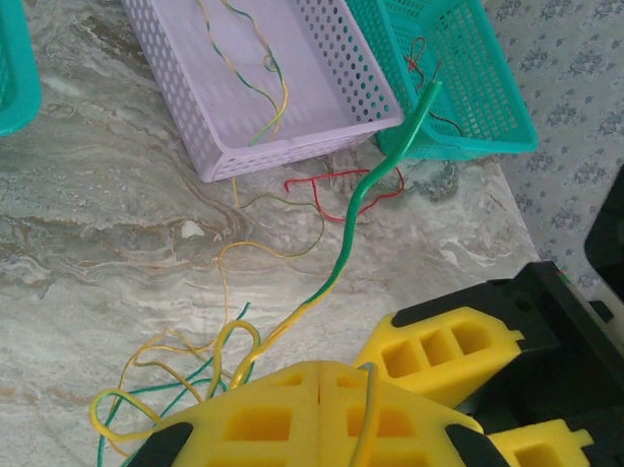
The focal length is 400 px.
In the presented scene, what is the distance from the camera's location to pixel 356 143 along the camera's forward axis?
1.725 feet

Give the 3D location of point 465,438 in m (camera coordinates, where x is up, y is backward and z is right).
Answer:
(-0.031, -0.059, 0.023)

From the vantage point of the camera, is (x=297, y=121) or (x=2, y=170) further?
(x=297, y=121)

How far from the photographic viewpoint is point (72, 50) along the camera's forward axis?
0.388m

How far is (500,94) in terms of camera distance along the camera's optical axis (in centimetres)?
63.0

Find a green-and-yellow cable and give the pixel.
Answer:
(351, 218)

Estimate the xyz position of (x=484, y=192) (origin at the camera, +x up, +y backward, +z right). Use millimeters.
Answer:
(69, -668, 290)

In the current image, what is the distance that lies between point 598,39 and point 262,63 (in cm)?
55.5

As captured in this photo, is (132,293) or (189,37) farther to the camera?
(189,37)

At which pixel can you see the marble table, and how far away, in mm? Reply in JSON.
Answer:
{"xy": [84, 213], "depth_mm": 345}

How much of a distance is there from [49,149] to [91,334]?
0.167 meters

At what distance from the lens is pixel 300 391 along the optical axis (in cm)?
7.4

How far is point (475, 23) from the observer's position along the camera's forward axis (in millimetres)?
658

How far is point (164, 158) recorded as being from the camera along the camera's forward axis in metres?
0.399

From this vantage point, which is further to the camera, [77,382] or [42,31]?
[42,31]

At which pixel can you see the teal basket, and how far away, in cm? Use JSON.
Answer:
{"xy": [491, 112], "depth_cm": 64.2}

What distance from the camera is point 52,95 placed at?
1.192 feet

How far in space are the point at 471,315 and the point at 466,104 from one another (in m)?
0.633

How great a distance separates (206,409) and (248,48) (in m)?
0.511

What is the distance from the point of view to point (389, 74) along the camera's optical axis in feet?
1.635
